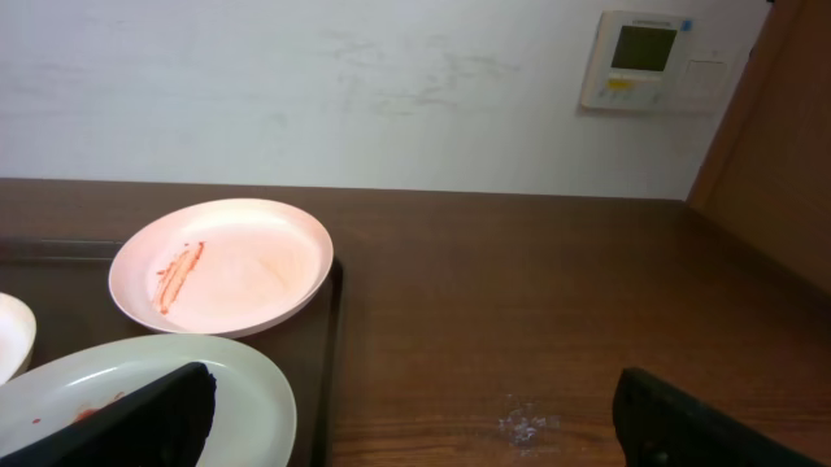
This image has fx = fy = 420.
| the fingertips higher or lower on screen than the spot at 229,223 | Lower. |
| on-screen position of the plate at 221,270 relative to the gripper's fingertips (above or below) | Above. |
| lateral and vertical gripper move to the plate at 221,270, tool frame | 181 mm to the left, 126 mm down. |
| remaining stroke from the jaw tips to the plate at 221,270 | 271 mm. |
